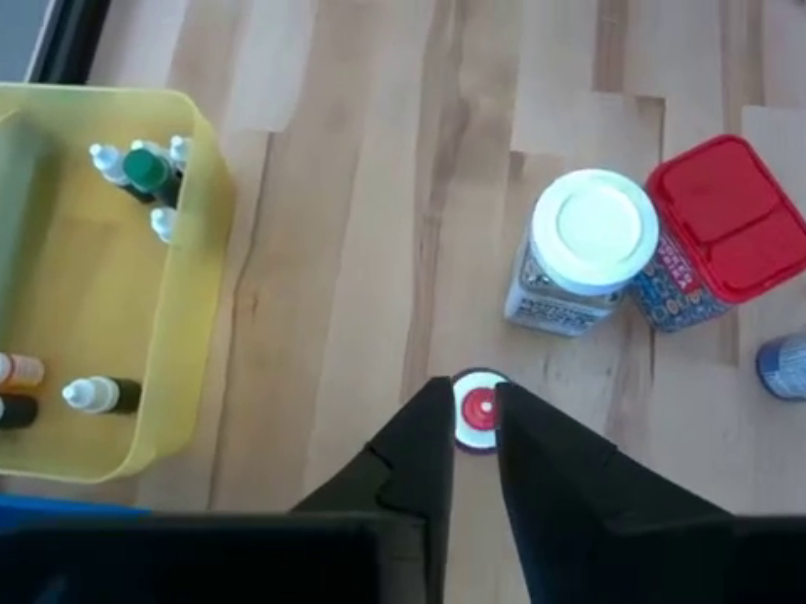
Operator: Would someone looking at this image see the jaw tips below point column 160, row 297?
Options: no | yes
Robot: yes
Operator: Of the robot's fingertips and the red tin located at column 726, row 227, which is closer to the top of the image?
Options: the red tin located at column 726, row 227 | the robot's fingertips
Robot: the red tin located at column 726, row 227
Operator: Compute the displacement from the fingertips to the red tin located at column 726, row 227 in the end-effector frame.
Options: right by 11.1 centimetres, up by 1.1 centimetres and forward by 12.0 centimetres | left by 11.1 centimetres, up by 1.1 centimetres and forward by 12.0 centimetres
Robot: right by 11.1 centimetres, up by 1.1 centimetres and forward by 12.0 centimetres
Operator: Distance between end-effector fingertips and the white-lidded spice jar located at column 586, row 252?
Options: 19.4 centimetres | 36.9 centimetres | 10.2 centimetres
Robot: 10.2 centimetres
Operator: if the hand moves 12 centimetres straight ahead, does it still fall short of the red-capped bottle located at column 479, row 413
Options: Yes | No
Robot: No
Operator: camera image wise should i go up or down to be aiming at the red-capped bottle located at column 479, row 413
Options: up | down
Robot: down
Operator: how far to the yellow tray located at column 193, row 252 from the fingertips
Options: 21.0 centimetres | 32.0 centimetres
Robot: 21.0 centimetres
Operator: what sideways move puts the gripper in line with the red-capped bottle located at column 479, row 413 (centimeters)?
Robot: right by 0.8 centimetres
